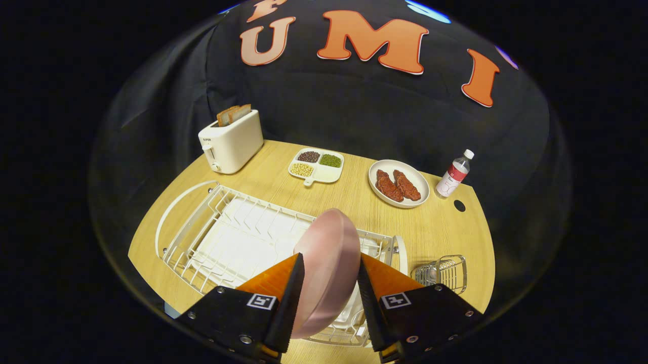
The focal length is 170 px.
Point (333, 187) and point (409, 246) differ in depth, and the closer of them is point (409, 246).
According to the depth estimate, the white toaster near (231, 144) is 14.5 inches from the camera.
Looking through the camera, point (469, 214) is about 15.3 inches away.
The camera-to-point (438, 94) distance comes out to 13.8 inches.
